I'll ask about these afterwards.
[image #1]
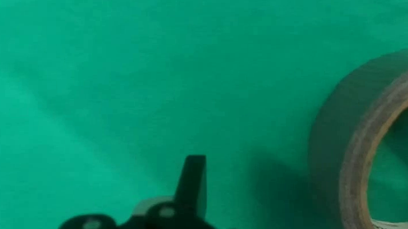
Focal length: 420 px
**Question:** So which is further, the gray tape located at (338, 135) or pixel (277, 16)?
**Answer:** Pixel (277, 16)

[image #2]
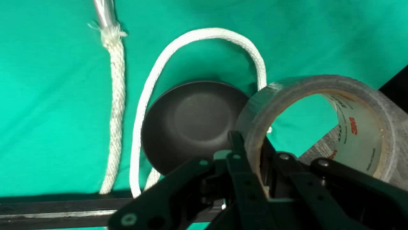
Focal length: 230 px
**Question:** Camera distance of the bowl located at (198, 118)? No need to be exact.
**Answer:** Approximately 38 cm

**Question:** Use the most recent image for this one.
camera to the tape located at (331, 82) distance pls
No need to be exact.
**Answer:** Approximately 14 cm

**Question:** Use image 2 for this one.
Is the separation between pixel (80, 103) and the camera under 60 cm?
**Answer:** Yes

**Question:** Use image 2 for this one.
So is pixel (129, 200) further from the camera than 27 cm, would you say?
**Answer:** Yes

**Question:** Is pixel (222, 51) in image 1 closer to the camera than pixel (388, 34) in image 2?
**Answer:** Yes

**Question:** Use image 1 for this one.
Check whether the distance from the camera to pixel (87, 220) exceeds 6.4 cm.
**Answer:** Yes

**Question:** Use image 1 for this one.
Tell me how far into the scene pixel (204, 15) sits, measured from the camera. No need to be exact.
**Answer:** Approximately 19 cm

